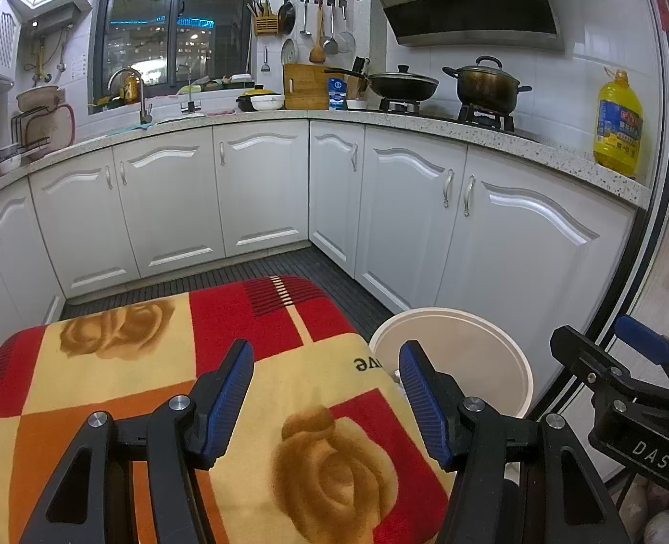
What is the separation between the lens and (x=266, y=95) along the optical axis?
4.195 ft

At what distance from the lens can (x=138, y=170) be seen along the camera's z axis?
1014 mm

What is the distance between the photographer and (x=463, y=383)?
1.715 feet

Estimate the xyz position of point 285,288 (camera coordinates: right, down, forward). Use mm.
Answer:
(-70, 24, 424)

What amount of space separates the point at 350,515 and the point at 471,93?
1062mm

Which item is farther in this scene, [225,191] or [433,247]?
[225,191]

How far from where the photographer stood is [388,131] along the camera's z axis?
2.889 feet

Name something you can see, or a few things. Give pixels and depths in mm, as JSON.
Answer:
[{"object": "bin", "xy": [464, 346], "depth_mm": 506}]

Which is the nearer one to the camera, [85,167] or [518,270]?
[518,270]

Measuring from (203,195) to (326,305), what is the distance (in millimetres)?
1094

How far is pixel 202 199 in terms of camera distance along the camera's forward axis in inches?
48.86

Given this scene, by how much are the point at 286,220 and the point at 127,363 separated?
51.23 inches

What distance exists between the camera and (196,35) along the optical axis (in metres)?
1.28

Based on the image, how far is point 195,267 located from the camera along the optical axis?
1.38 meters

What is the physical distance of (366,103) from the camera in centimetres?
141.0

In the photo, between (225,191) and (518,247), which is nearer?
(518,247)

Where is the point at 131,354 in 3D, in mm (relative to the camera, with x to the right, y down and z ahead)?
(-244, 98, 286)

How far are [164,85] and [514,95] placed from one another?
186.7 cm
